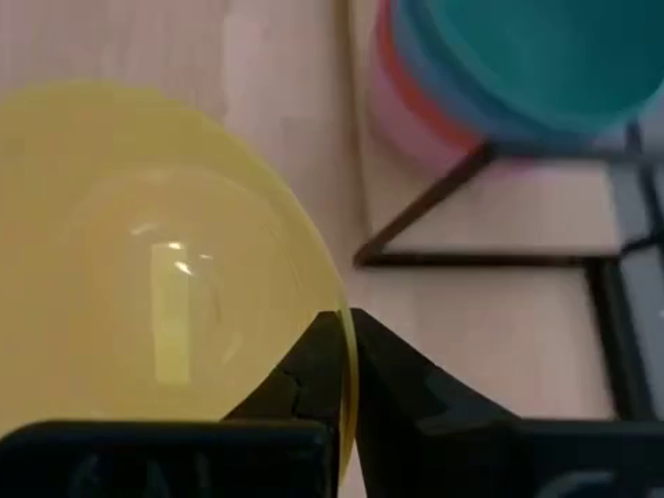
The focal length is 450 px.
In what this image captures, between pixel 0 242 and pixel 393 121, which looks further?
pixel 393 121

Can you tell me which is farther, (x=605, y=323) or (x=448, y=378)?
(x=605, y=323)

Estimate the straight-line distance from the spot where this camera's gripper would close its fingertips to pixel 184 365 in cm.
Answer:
6.0

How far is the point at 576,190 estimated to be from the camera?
0.35 meters

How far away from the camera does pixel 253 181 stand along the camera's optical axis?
0.13 m

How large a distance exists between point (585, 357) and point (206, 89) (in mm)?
366

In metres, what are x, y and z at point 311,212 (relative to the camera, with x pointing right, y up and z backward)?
(-0.016, 0.028, -0.343)

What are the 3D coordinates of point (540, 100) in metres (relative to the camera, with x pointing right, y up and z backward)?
(0.124, 0.090, -0.282)

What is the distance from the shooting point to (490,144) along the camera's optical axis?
0.589ft

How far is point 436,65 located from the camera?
219 mm

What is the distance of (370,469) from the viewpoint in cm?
8.1

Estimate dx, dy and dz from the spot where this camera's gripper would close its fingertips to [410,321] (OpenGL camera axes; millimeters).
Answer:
(57, -34, -231)

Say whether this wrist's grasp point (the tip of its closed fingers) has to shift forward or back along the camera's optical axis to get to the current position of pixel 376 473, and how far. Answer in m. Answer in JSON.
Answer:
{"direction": "back", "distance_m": 0.033}

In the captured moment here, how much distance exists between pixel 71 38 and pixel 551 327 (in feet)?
1.44

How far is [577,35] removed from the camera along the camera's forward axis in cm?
28.5

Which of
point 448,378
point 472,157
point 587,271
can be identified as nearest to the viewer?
point 448,378

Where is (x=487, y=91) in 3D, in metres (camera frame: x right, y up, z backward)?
(0.070, 0.071, -0.210)

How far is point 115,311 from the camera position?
0.14 m

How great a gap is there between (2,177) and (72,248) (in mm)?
29

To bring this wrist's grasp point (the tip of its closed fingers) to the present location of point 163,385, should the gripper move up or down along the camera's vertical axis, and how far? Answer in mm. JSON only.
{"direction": "down", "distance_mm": 25}

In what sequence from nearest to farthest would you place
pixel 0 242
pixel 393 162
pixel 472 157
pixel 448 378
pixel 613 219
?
1. pixel 448 378
2. pixel 0 242
3. pixel 472 157
4. pixel 393 162
5. pixel 613 219

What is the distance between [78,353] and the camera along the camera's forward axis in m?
0.14

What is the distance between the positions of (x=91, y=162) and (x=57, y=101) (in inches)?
0.76

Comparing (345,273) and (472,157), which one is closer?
(472,157)

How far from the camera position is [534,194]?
1.124 feet

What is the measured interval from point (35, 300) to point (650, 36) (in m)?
0.32

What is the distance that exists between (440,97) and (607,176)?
8.40 inches
